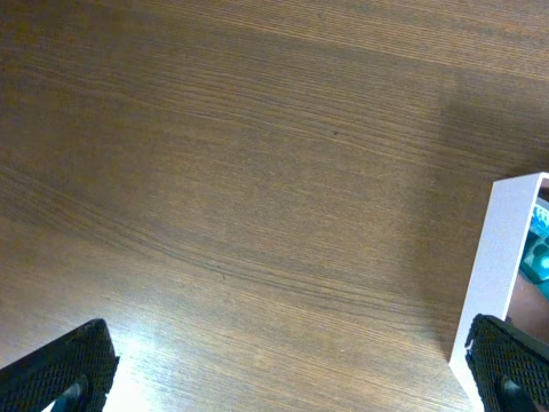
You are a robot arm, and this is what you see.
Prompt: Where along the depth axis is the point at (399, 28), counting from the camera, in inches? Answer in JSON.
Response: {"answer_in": 14.8}

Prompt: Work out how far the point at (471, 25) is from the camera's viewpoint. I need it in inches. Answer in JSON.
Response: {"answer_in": 14.2}

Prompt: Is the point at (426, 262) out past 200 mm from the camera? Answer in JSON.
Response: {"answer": true}

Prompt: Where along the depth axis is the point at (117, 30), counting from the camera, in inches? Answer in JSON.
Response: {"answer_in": 17.6}

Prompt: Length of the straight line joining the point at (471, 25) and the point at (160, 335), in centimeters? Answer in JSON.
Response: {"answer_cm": 46.9}

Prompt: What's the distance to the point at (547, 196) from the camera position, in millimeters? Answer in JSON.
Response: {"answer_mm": 340}

